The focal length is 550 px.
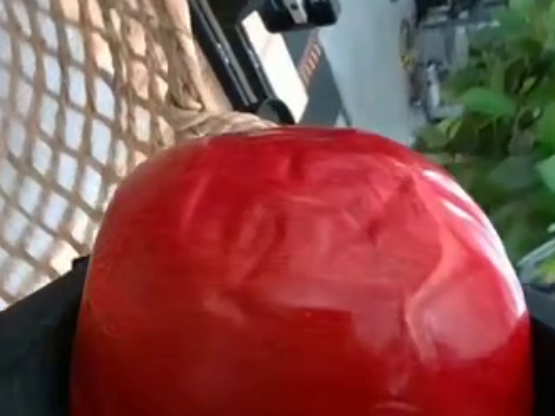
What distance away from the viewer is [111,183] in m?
0.338

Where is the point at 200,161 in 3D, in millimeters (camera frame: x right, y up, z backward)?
(-13, 7, -88)

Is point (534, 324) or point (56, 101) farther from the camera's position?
point (56, 101)

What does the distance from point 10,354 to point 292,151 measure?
5.0 cm

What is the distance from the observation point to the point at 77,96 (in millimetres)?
342

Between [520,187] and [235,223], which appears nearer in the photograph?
[235,223]

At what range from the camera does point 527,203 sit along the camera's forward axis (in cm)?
43.7

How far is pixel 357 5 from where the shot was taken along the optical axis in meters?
3.623

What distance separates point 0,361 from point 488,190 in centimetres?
43.3

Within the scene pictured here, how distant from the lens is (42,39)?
33.7cm

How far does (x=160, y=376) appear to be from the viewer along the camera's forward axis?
0.237 feet

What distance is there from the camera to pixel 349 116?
137.52 inches

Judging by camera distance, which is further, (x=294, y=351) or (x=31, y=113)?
(x=31, y=113)

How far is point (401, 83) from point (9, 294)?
455.3cm

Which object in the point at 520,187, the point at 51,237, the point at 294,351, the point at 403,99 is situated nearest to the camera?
the point at 294,351

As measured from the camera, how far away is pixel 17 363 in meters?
0.065

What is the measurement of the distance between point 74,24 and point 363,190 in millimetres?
297

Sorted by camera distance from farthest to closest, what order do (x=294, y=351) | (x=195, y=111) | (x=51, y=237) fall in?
(x=51, y=237) → (x=195, y=111) → (x=294, y=351)

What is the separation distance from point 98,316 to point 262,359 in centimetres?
2.5

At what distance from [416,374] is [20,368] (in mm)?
50

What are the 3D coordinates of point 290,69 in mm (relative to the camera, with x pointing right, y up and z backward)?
(19, 214, -841)

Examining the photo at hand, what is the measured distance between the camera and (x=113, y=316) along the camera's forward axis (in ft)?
0.249

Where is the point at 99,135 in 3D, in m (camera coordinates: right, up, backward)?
(-0.115, 0.047, -0.341)
